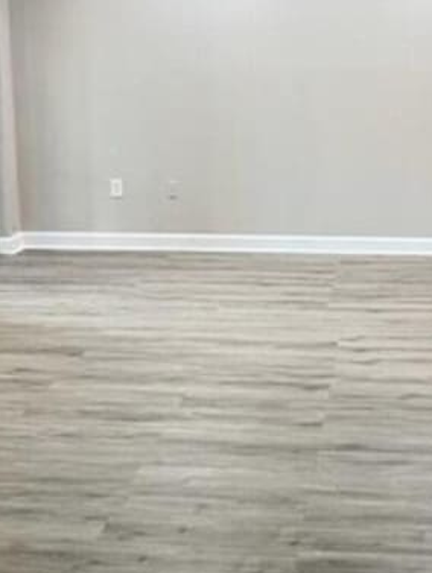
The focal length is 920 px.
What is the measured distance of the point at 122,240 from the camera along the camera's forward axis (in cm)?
657

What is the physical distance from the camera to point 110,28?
622 centimetres

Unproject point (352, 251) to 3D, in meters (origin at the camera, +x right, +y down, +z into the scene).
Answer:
(0.94, -0.24, 6.27)

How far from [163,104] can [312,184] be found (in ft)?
3.79

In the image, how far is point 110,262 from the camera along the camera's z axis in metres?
6.26

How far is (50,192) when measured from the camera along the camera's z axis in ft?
21.6

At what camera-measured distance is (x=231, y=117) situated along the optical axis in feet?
20.3

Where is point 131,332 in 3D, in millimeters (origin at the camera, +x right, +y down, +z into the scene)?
(-421, 226, 4756)

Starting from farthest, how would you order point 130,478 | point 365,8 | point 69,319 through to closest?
point 365,8 > point 69,319 > point 130,478

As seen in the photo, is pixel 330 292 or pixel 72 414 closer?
pixel 72 414

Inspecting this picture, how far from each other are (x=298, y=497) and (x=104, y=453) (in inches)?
30.2

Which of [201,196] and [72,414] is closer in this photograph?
[72,414]

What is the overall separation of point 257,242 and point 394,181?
40.8 inches

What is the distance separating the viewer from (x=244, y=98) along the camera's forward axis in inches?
242

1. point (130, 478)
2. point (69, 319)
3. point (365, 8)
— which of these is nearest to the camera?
point (130, 478)

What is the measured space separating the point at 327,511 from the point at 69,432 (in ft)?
3.70

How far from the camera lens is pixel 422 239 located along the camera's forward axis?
243 inches

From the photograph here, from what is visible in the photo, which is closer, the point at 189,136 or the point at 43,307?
the point at 43,307

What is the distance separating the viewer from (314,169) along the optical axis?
6188mm

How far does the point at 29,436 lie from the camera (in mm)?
3546

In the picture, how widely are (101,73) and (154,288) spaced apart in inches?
66.1

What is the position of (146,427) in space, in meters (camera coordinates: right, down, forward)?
(-0.26, 0.53, 3.57)

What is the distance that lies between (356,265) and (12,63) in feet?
8.99
